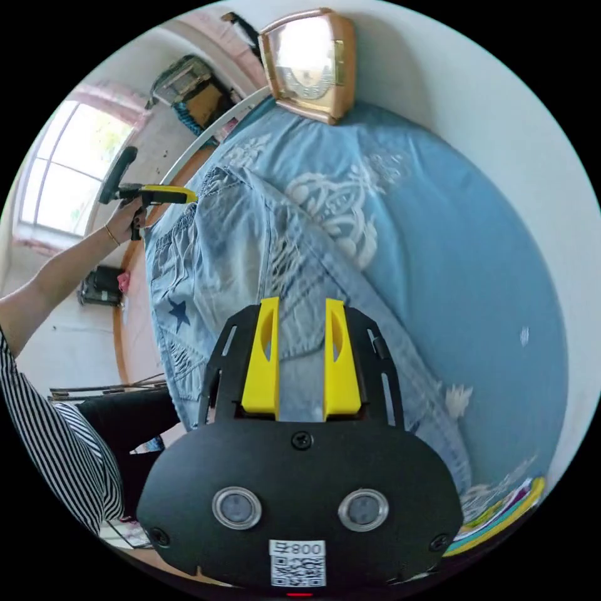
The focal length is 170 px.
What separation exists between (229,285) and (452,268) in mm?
367

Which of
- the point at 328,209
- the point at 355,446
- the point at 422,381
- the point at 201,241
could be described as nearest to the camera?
the point at 355,446

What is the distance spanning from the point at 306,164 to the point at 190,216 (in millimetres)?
343

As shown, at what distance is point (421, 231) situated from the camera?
201 millimetres

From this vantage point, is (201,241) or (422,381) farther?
(201,241)

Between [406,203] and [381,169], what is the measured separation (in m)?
0.081

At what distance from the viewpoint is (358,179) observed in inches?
9.46

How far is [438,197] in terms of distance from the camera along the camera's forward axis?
18.9 cm

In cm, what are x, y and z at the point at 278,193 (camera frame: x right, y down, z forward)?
(-4.4, -21.3, 28.8)

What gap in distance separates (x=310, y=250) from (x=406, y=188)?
189mm

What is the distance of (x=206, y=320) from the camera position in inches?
12.61

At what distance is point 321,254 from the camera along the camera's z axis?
0.816ft

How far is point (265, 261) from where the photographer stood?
289mm

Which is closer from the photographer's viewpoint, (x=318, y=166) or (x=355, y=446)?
(x=355, y=446)

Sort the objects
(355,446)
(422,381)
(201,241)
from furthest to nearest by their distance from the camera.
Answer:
(201,241) > (422,381) > (355,446)

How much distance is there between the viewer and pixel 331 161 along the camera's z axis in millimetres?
262

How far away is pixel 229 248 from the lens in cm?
32.5

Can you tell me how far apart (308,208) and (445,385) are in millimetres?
340

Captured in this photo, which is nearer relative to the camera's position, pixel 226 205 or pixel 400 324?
pixel 400 324

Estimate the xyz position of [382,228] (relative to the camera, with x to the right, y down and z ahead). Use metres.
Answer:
(0.117, -0.113, 0.222)

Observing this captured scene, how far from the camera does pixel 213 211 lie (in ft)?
1.155

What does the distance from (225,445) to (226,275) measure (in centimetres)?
31.9

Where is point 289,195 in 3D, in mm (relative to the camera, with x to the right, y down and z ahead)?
(-22, -206, 287)
